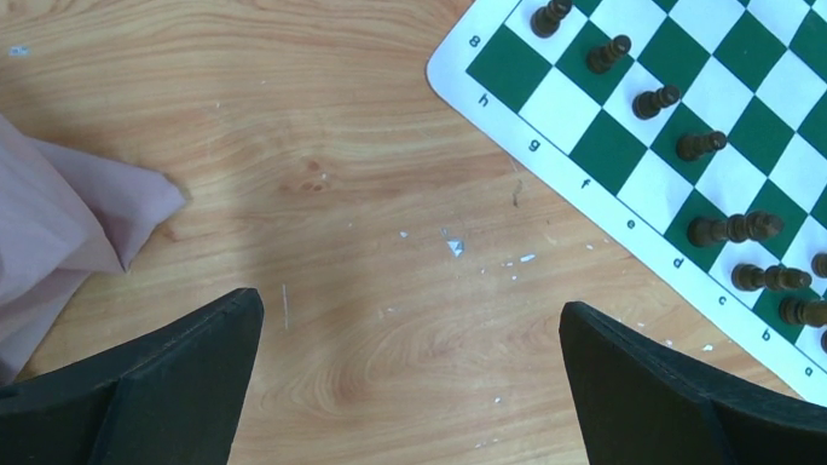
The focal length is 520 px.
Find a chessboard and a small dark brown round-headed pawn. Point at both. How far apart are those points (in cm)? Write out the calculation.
Chessboard: pixel (769, 28), depth ≈ 32.5 cm
Small dark brown round-headed pawn: pixel (694, 145), depth ≈ 29.8 cm
Difference in the image plane ≈ 10.1 cm
Depth difference = 32.5 - 29.8 = 2.7 cm
Straight-line distance = sqrt(difference in the image plane^2 + depth difference^2) = sqrt(10.1^2 + 2.7^2) = 10.5 cm
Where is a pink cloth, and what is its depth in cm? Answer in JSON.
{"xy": [22, 213], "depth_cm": 17.0}
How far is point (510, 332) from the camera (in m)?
0.288
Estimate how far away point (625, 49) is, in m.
0.279
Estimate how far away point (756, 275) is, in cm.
30.2
